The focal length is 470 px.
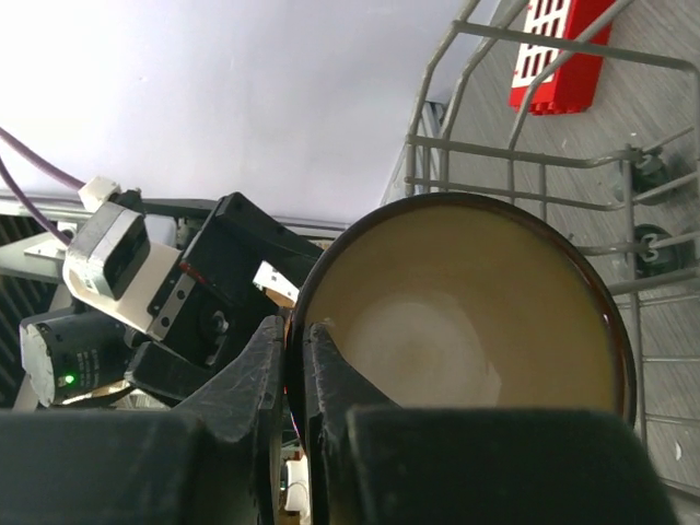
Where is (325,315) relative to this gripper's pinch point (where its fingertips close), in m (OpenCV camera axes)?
(0.009, -0.002, 0.013)

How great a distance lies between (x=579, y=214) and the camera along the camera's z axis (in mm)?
368

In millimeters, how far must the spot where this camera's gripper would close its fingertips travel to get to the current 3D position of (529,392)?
90

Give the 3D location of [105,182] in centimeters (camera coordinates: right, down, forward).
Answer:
(-14.8, -4.9, 27.3)

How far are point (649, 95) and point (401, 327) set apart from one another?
0.252 m

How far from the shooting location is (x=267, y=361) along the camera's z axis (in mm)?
100

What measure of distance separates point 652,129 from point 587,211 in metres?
0.068

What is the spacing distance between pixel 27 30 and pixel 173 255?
504mm

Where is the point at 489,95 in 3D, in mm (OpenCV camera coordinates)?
(147, -178, 521)

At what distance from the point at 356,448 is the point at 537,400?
6.25 inches

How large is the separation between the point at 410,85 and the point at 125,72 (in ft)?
1.318

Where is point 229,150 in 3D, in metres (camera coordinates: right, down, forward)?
(-0.196, -0.182, 0.754)

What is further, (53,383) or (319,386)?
(53,383)

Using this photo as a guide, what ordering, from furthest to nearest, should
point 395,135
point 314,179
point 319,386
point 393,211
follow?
point 314,179 → point 395,135 → point 393,211 → point 319,386

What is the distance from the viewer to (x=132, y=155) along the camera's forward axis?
74.6cm

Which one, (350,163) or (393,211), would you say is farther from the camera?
(350,163)

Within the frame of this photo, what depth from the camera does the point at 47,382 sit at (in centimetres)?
28.0

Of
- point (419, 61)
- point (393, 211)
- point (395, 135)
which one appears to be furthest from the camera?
point (395, 135)

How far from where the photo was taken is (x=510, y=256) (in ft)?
0.584

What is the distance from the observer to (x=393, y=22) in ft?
2.005

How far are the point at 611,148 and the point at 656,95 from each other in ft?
0.138

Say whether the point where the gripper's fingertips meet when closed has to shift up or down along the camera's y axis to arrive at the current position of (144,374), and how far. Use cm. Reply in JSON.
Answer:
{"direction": "down", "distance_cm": 3.9}

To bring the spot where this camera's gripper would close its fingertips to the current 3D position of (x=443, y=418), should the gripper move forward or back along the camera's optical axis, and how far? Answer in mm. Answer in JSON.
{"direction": "back", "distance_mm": 113}

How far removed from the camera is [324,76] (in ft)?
2.172

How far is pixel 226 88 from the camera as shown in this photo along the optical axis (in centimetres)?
66.2

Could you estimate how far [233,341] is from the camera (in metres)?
0.308

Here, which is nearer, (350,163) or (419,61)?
(419,61)
